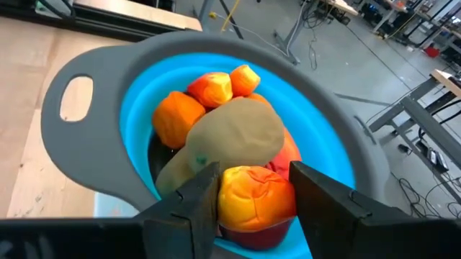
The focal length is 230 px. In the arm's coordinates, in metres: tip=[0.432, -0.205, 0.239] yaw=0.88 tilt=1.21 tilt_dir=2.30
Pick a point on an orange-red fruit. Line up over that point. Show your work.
Orange-red fruit: at (256, 198)
Where the gripper would land: (240, 187)
Gap right in the image ~ -0.003 m
Gap up in the image ~ -0.020 m
Image right, in the arm's axes = (cos(yaw), sin(yaw)) = (cos(0.88), sin(0.88)) = (0.637, 0.771)
Image up, in the arm's axes = (-sin(yaw), cos(yaw)) = (-0.771, 0.637)
Move = gap right * image right + gap up * image up = -0.003 * (0.637, 0.771) + (-0.020) * (-0.771, 0.637) = (0.014, -0.015) m
New position = tip + move = (0.432, -0.205) + (0.014, -0.015) = (0.446, -0.220) m
Length of the move = sqrt(0.014**2 + (-0.015)**2) = 0.021 m
Lined up before the move (within 0.02 m)? 0.021 >= 0.02, so no
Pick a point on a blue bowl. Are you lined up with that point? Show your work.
Blue bowl: at (94, 137)
Where the gripper would land: (240, 187)
Gap right in the image ~ -0.073 m
Gap up in the image ~ 0.006 m
Image right, in the arm's axes = (cos(yaw), sin(yaw)) = (cos(0.88), sin(0.88)) = (0.637, 0.771)
Image up, in the arm's axes = (-sin(yaw), cos(yaw)) = (-0.771, 0.637)
Move = gap right * image right + gap up * image up = -0.073 * (0.637, 0.771) + 0.006 * (-0.771, 0.637) = (-0.051, -0.052) m
New position = tip + move = (0.432, -0.205) + (-0.051, -0.052) = (0.381, -0.257) m
Length of the move = sqrt((-0.051)**2 + (-0.052)**2) = 0.073 m
Lined up (within 0.02 m)? 0.073 >= 0.02, so no
